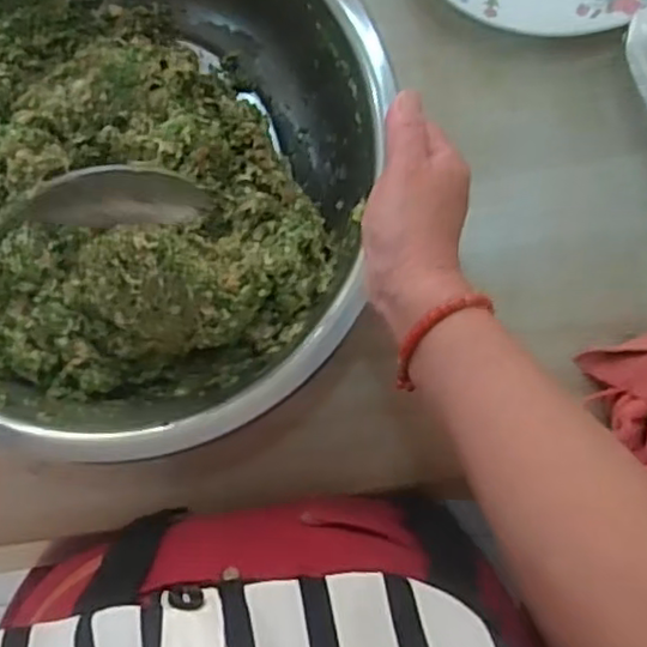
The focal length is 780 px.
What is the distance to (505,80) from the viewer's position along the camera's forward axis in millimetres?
558

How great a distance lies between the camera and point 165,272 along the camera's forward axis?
45.6 centimetres

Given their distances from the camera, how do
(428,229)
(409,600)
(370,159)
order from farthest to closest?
(370,159)
(428,229)
(409,600)

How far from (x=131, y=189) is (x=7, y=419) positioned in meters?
0.158

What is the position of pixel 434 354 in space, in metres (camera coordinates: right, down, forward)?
(0.054, 0.014, 0.399)

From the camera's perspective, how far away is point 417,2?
55.1 centimetres

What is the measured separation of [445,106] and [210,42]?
0.177m

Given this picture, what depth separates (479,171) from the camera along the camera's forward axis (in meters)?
0.568

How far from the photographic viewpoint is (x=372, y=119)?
454mm

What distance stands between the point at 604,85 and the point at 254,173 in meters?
0.258

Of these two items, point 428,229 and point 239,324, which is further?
point 239,324

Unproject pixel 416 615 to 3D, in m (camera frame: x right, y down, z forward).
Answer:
(0.030, 0.096, 0.279)

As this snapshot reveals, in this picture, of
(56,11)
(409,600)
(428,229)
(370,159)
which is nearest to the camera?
(409,600)

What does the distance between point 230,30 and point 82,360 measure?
0.252m

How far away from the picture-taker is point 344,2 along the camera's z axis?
446 mm

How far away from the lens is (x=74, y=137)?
479 mm

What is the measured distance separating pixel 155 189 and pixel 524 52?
0.299 meters

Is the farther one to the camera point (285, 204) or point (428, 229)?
point (285, 204)

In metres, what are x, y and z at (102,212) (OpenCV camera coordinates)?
(-0.119, -0.060, 0.407)

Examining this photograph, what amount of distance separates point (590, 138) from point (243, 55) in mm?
251

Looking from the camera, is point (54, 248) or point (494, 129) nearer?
point (54, 248)

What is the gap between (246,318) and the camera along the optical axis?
0.466 metres

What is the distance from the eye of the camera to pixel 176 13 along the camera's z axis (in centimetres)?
53.4
